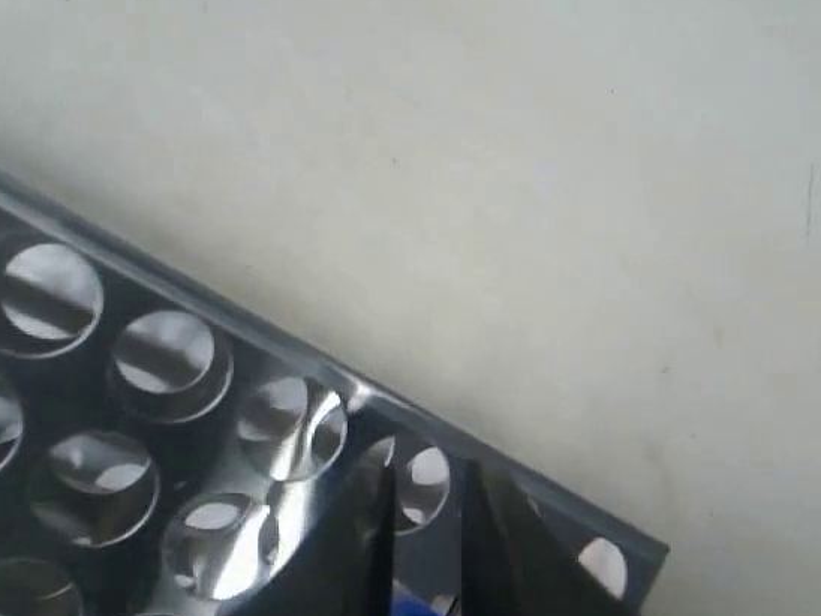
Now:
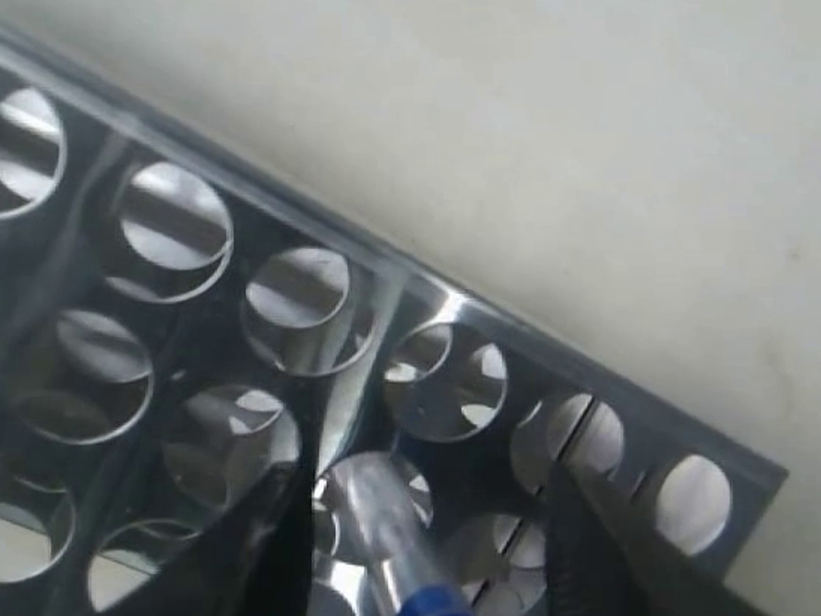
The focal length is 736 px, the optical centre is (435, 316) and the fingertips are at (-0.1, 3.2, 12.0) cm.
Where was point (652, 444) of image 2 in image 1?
[565, 529]
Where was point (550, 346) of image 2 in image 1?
[479, 448]
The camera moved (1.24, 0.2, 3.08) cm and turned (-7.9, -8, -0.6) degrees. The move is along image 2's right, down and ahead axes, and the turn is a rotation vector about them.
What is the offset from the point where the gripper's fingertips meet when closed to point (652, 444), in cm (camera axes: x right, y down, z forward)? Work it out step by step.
Same point in image 1: (565, 529)
Lens distortion: small, but there's too little parallax to triangulate reliably
Estimated depth ≈ 13.2 cm
Right of the camera = (x - centre x) × depth / focal length = (652 - 435) × 13.2 / 736 = 3.9 cm
Down from the camera = (y - centre y) × depth / focal length = (444 - 316) × 13.2 / 736 = 2.3 cm
Offset = (right, down, depth) - fingertips = (3.9, 2.3, 13.2) - (-0.1, 3.2, 12.0) = (4.0, -0.9, 1.2) cm
Between the fingers? maybe
